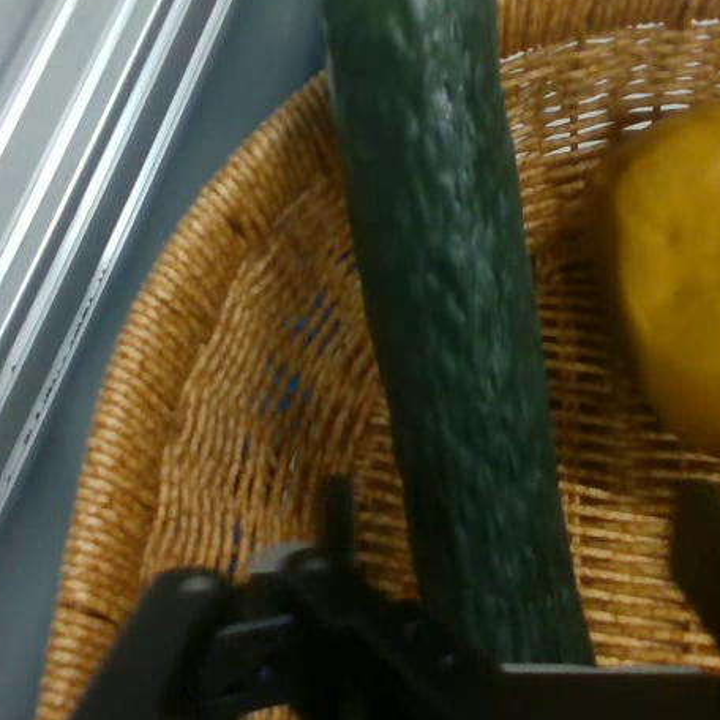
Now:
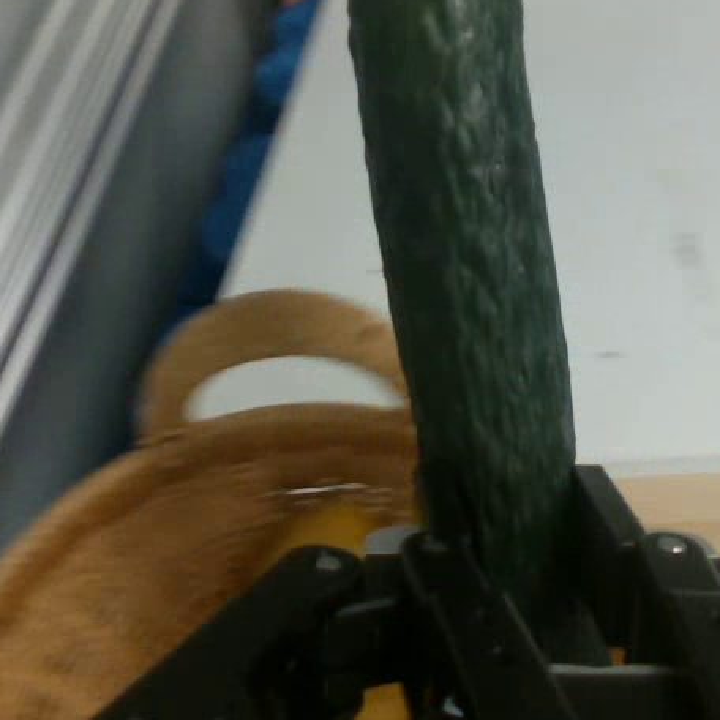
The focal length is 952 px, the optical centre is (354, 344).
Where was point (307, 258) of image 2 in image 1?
out of view
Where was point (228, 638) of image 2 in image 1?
on the gripper
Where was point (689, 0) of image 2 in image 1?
out of view
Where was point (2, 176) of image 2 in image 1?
out of view
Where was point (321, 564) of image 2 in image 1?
on the gripper
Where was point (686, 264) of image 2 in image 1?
out of view
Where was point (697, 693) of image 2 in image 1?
on the gripper
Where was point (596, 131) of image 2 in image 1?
out of view
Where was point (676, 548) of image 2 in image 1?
on the gripper
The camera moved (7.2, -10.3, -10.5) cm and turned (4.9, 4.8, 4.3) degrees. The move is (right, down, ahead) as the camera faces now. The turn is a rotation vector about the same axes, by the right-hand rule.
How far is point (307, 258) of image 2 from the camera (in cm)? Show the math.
Match in image 1: out of view, so can't triangulate
Depth by eye ≈ 47.2 cm
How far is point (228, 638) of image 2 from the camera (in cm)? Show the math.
Match in image 1: it moves with the camera, so can't triangulate
Depth by eye ≈ 11.4 cm
